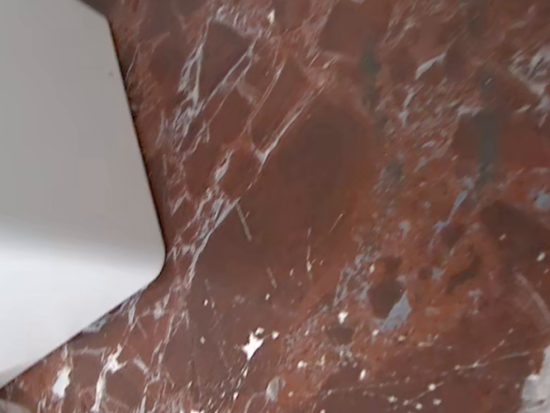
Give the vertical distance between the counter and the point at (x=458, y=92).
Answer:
0.0 cm.
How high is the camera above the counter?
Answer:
22.9 cm.
